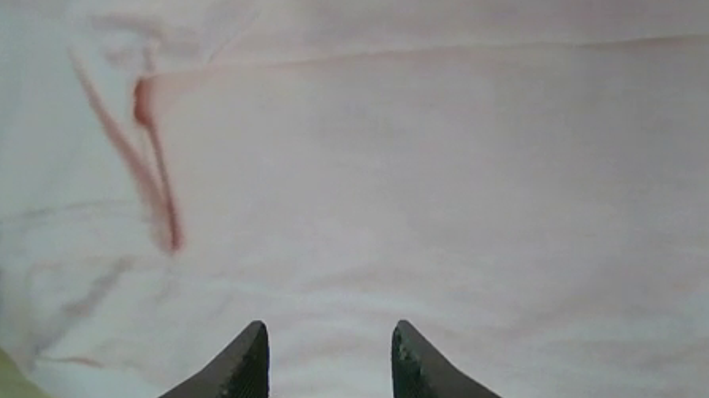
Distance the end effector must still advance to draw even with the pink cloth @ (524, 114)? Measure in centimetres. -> 8.0
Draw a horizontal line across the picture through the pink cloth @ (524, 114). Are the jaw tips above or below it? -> below
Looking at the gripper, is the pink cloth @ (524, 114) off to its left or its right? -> right
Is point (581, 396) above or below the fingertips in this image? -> below
